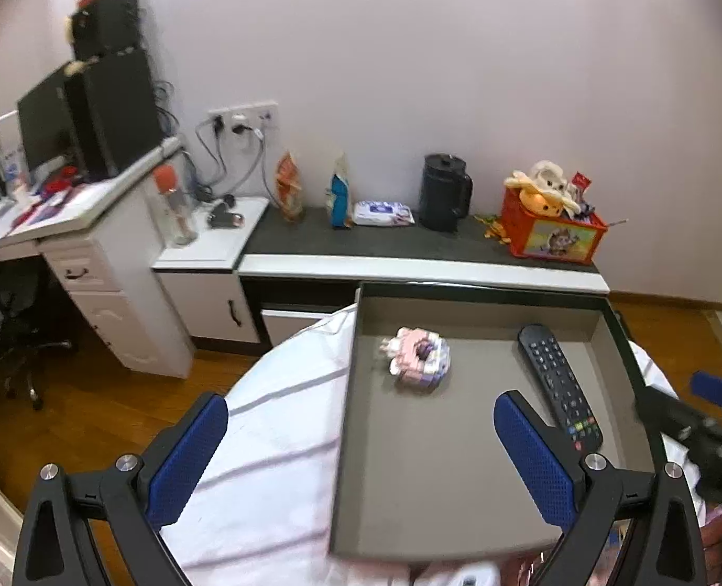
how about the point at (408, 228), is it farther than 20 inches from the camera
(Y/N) Y
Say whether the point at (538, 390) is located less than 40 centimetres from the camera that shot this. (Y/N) Y
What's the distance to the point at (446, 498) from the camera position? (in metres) approximately 0.21 metres
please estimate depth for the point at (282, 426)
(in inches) approximately 10 inches
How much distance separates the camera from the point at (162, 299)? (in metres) approximately 0.93 metres
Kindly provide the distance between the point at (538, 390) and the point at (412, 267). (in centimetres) approximately 64 centimetres
